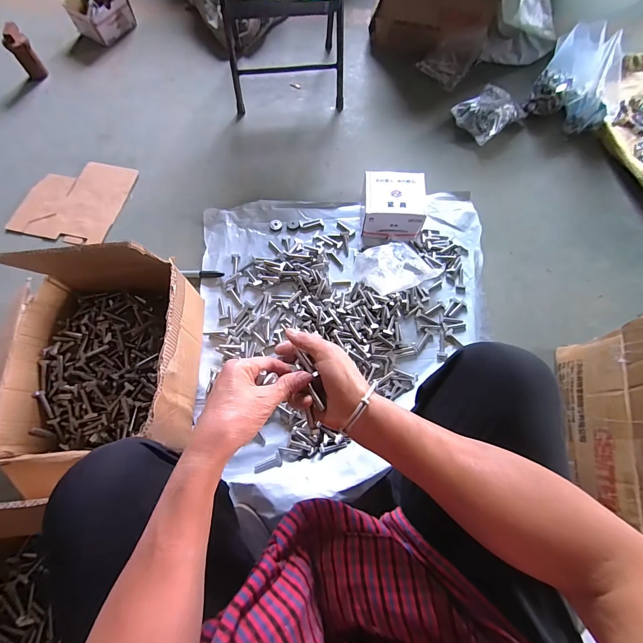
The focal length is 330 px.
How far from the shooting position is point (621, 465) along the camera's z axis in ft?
1.646

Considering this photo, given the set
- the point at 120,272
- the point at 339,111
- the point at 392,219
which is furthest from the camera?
the point at 339,111

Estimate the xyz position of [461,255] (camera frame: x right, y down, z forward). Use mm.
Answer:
(350, -165, 812)

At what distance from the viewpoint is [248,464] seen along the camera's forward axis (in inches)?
25.29

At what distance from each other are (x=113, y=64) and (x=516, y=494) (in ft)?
5.183

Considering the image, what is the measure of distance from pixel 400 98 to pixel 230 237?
2.360 feet

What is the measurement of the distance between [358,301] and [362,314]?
3.4 centimetres

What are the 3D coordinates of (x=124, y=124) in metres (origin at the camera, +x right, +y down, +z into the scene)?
(-0.602, -0.602, 0.993)

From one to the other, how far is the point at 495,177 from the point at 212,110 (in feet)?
2.828

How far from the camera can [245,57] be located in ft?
3.679

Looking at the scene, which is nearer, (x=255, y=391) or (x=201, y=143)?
(x=255, y=391)

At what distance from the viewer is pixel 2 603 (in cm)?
52.1

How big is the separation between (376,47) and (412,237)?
2.506 feet

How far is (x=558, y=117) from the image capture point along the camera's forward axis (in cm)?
97.6

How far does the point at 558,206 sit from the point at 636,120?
1.468 ft

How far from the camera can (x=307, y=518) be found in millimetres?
345

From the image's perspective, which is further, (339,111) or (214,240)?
(339,111)

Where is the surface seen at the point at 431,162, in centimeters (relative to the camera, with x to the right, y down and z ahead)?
(31.8, -46.1, 94.5)

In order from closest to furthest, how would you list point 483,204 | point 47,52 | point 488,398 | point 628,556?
point 628,556
point 488,398
point 483,204
point 47,52

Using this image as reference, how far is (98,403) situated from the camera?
593mm

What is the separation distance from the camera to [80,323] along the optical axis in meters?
0.647

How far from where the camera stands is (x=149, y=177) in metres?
0.915

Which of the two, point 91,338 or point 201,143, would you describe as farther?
point 201,143
